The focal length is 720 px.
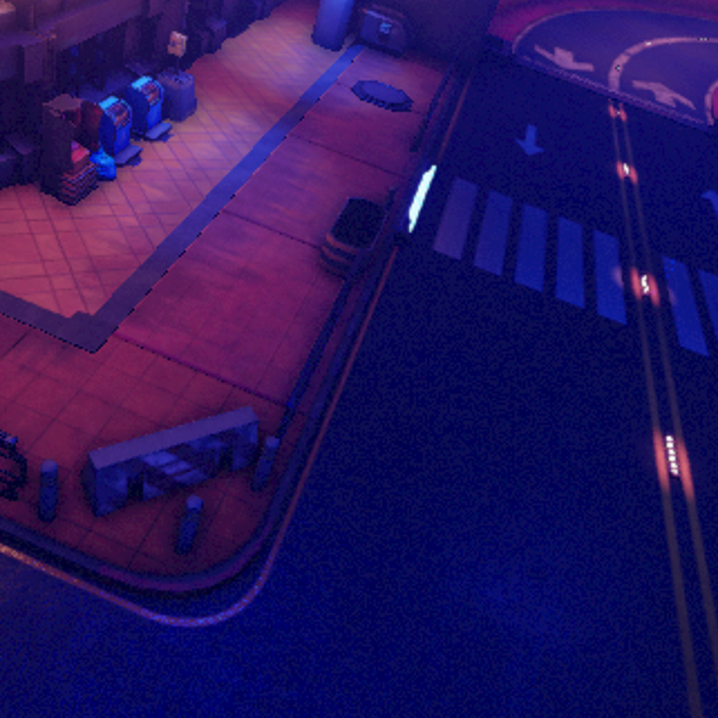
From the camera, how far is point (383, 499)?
11.6 m

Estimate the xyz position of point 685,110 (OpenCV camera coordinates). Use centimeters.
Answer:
(1483, -1152, 3385)

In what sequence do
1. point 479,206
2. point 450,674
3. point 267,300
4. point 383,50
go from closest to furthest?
point 450,674 < point 267,300 < point 479,206 < point 383,50

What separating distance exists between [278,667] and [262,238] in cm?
926

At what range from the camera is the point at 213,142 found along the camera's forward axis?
18.1m

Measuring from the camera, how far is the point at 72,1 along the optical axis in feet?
46.4

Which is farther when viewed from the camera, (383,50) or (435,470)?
(383,50)

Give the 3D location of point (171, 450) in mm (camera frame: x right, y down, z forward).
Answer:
(-2623, 1243, 9719)

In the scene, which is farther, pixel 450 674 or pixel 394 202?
pixel 394 202

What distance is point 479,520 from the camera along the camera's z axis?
39.1ft

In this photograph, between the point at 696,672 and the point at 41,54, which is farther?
the point at 41,54

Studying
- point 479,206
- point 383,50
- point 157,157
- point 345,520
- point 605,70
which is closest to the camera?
point 345,520

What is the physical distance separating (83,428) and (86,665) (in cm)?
345

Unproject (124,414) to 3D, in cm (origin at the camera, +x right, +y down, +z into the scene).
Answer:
(-369, 85, 1090)

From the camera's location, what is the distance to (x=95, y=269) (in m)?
13.1

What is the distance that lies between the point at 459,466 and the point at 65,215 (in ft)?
30.0

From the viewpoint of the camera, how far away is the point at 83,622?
8686 mm

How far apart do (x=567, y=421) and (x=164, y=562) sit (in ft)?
27.7

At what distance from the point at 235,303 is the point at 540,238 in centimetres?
988

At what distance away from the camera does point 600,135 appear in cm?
2786

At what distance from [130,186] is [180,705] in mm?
11046

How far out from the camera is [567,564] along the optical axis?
11.8 meters

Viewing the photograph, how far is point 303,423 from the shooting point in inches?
471
